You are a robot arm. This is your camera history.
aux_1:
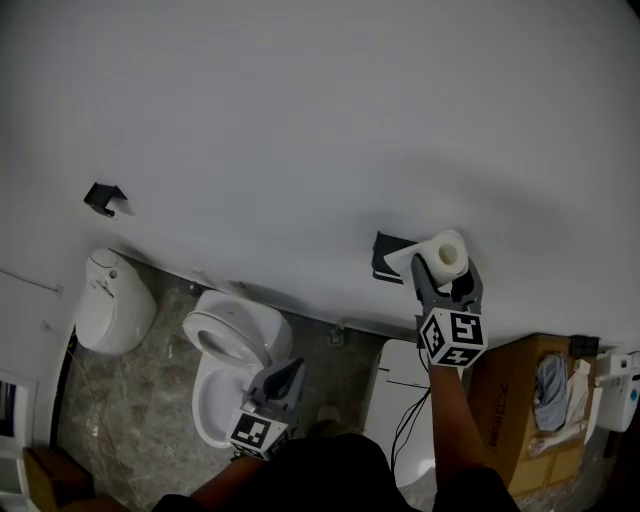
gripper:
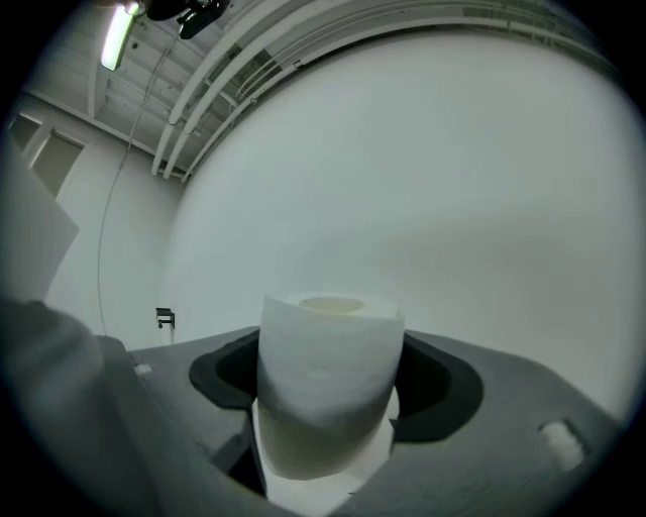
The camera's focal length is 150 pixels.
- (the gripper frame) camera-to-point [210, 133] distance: 1.25 metres.
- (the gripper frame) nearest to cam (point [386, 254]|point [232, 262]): Point [386, 254].
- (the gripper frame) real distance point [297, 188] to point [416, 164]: 0.23 metres.
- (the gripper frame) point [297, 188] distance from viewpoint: 0.31 metres.
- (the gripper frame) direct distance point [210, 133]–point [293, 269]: 2.19 metres.
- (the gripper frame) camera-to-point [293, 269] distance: 0.26 metres.
